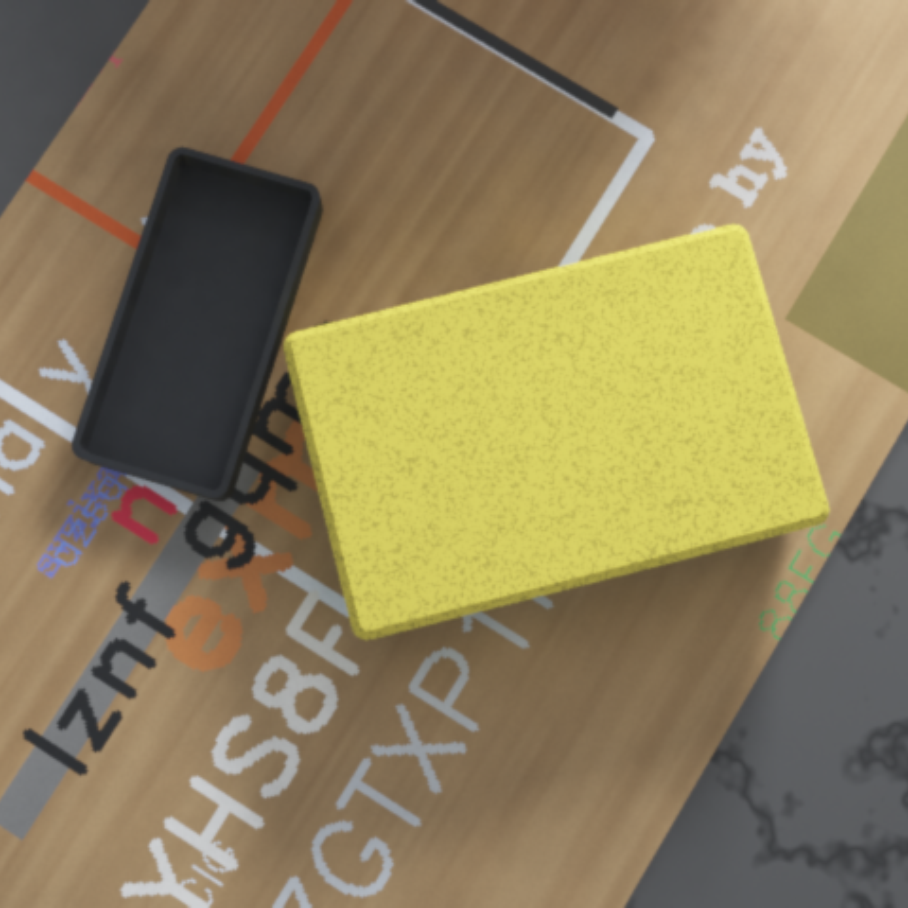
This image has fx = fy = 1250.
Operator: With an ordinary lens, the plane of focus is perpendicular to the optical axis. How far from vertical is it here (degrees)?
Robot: 82
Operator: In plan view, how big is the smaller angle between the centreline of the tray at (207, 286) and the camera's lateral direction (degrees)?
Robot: 74
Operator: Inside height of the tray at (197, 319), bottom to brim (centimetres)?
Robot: 0.8
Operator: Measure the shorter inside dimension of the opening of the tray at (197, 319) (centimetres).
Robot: 3.5
